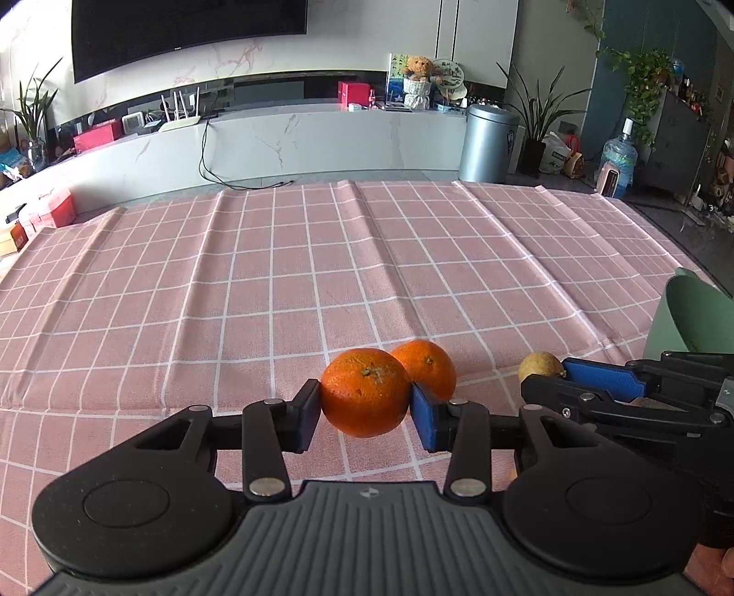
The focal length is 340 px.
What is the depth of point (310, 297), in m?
0.28
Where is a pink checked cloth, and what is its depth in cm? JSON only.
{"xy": [136, 315], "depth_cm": 25.1}
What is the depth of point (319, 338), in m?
0.25
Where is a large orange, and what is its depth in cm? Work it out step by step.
Pixel: (365, 385)
Edges: (365, 348), (365, 437)
Size in pixels = 437 − 348 = 89 px
Actual size ≈ 3.9 cm
Depth = focal length × actual size ÷ size in pixels = 340 × 3.9 ÷ 89 = 14.9 cm
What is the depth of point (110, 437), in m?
0.17
